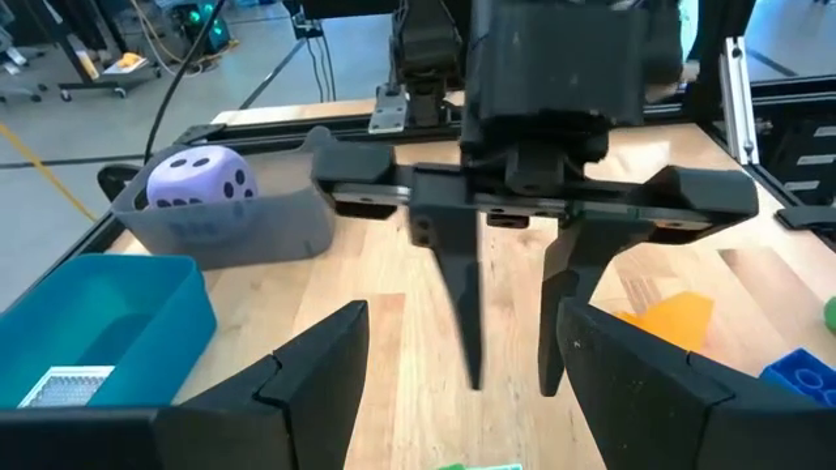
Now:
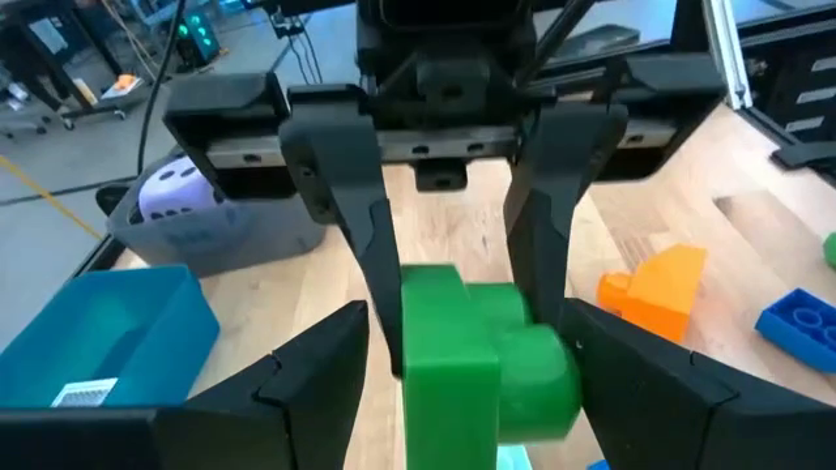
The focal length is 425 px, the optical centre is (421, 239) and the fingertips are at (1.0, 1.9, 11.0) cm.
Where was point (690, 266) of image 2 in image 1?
[698, 317]
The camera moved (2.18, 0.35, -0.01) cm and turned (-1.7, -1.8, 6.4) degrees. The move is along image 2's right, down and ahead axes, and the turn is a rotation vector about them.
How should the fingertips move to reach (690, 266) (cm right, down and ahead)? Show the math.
Match in image 1: (698, 317)
Lens distortion: small
Without the rotation = (698, 317) rotated by (1.7, 1.8, -6.4) degrees = (723, 273)
Parallax in x = 723 − 690 = 33 px
Pixels from centre = 723 − 421 = 302 px
Depth = (focal length × move right − pixels from centre × move ahead) ÷ parallax = (425 × 2.18 − 302 × (-0.01)) ÷ 33 = (926.5 − (-3.02)) ÷ 33 = 929.52 ÷ 33 = 28.2 cm
Right of the camera ≈ 18.1 cm
Down from the camera ≈ 1.8 cm
From the fingertips = (right, down, depth) − fingertips = (18.1, 1.8, 28.2) − (1.0, 1.9, 11.0) = (17.1, -0.1, 17.2) cm
Between the fingers? no
